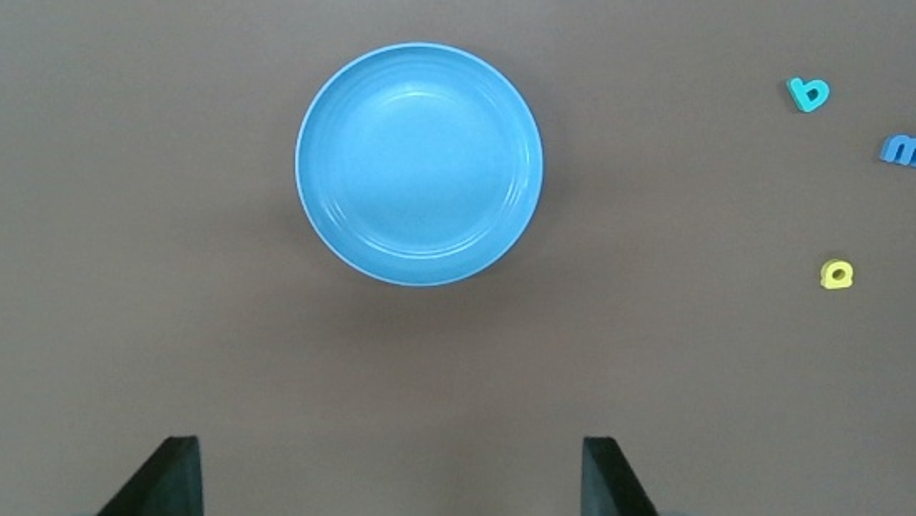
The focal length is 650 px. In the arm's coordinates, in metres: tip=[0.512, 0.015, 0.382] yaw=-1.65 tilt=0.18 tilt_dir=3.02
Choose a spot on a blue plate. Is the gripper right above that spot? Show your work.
Blue plate: pixel (419, 156)
Going straight down, the gripper lands at: (424, 158)
Offset right in the picture ≈ -0.003 m
Offset up in the picture ≈ 0.002 m
Picture right, in the arm's axes = (cos(yaw), sin(yaw)) = (cos(-1.65), sin(-1.65)) = (-0.079, -0.997)
Picture up, in the arm's axes = (-sin(yaw), cos(yaw)) = (0.997, -0.079)
Move = offset right × picture right + offset up × picture up = -0.003 × (-0.079, -0.997) + 0.002 × (0.997, -0.079) = (0.002, 0.003) m
Target = tip + move = (0.512, 0.015) + (0.002, 0.003) = (0.514, 0.018) m
Length of the move = √(0.002² + 0.003²) = 0.004 m
Lined up (within 0.02 m)? 0.004 < 0.02, so yes
